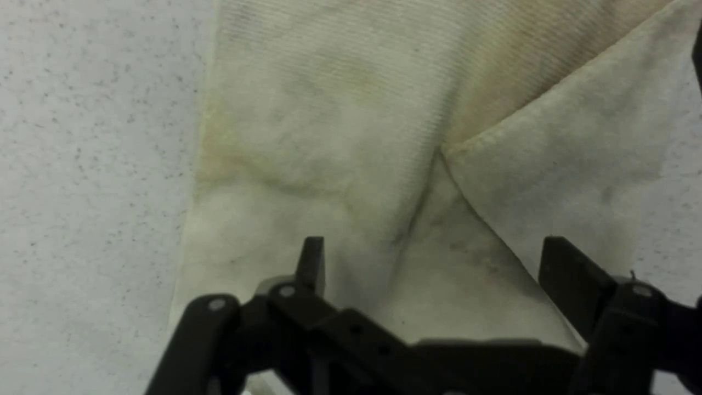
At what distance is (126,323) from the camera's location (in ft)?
0.79

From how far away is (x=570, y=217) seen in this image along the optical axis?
0.19 metres

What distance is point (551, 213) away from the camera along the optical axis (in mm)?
185

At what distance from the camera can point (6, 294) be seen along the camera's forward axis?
231mm

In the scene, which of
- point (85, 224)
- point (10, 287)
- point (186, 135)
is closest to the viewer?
point (186, 135)

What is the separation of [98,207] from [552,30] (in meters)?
0.22

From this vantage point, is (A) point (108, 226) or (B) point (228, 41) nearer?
(B) point (228, 41)

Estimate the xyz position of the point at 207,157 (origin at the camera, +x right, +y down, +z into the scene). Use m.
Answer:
(-0.067, -0.019, 0.185)

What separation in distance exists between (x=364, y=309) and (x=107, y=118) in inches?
6.18

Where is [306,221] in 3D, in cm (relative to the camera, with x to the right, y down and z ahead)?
(-2.3, 1.1, 19.7)

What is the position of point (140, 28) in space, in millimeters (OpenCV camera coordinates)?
(-84, -68, 160)

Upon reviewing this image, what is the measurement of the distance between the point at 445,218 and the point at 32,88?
192mm

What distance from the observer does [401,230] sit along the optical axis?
190 millimetres

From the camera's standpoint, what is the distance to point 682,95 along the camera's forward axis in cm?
16.7

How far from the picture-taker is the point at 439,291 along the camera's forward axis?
21.9 centimetres

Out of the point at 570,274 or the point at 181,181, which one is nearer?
the point at 570,274

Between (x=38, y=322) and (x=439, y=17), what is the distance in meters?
0.28

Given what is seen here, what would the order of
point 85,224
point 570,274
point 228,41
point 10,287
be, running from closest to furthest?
point 570,274
point 228,41
point 85,224
point 10,287

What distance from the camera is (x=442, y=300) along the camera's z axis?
223 millimetres

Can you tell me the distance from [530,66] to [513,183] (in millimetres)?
49

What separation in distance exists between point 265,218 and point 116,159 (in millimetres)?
74

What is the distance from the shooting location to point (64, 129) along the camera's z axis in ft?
0.59

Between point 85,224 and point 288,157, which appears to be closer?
point 288,157
